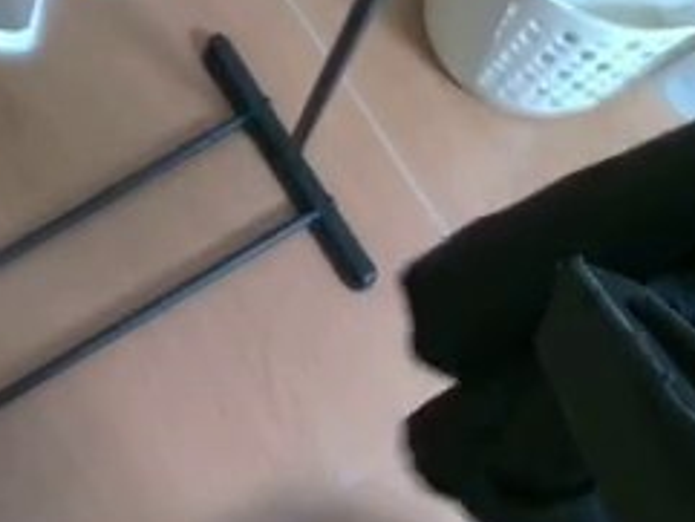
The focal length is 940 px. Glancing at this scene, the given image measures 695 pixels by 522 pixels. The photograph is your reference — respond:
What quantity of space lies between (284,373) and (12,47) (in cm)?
58.2

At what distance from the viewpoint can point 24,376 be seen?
1.156 metres

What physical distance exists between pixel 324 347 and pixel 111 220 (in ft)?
1.080

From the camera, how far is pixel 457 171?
4.452ft

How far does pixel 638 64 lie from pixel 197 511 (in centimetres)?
74.9

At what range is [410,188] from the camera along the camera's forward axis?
1.337m

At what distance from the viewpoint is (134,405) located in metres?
1.184

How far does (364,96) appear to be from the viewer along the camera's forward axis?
135.3 cm

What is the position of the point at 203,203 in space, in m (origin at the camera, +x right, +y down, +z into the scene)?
(-0.196, -0.079, 1.267)

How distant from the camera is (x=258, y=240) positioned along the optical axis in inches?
49.44

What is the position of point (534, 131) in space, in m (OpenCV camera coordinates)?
(0.243, -0.175, 1.395)

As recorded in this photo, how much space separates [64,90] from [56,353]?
364 millimetres

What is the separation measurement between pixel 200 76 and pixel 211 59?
0.095 ft

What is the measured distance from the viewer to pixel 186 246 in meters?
1.248

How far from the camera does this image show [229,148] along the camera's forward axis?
1.292 m

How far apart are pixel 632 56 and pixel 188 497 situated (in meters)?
0.731

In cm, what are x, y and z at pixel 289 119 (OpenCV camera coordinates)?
(-8.5, -19.3, 132.1)

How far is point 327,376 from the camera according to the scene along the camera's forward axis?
1.251m
